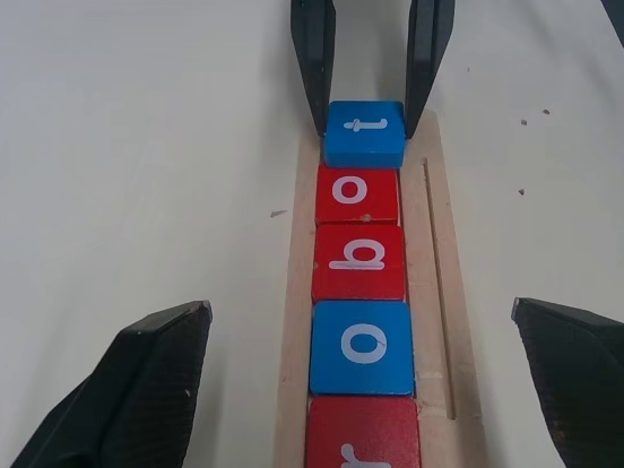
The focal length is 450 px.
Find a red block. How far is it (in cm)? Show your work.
Position in the image: (364, 449)
Edges: (305, 457), (419, 457)
Size in pixels = 419 - 305 = 114 px
Actual size ≈ 2.8 cm
Depth = focal length * actual size / size in pixels = 450 * 2.8 / 114 = 11.1 cm
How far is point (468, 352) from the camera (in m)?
0.13
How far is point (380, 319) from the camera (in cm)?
12.7
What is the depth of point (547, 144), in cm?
17.4
